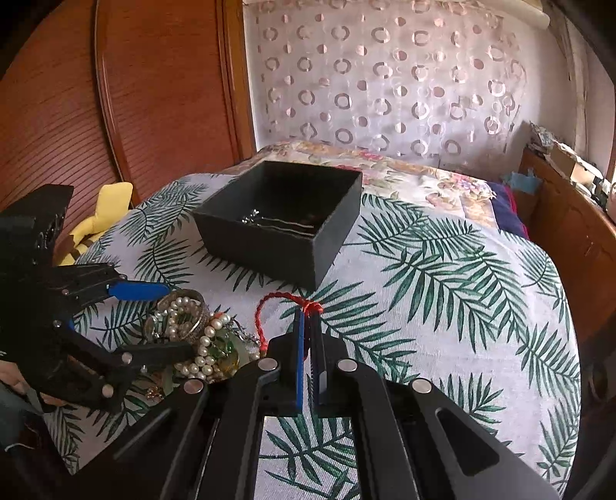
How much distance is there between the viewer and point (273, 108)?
1.88m

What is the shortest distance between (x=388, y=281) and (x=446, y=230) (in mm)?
119

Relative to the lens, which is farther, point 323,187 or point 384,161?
point 384,161

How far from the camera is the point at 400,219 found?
0.864ft

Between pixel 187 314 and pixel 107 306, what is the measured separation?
127 mm

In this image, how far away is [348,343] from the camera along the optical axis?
0.516 ft

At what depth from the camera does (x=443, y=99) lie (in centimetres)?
128.1

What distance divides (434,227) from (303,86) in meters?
2.02

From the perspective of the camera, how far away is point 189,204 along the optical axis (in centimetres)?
33.4

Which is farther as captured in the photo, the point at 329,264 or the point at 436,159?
the point at 436,159

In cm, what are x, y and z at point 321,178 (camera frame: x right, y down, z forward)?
(1.6, -9.0, 25.3)

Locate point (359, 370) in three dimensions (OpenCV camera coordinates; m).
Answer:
(0.018, 0.038, 0.074)

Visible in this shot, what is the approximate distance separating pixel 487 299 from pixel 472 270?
0.04 metres

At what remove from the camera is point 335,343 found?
95mm

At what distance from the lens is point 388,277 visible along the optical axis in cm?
20.1

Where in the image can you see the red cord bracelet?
(266, 314)

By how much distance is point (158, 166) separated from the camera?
2.679 ft

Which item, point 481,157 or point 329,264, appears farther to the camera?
point 481,157

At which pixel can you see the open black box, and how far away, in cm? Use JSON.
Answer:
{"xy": [331, 227], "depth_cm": 18.6}
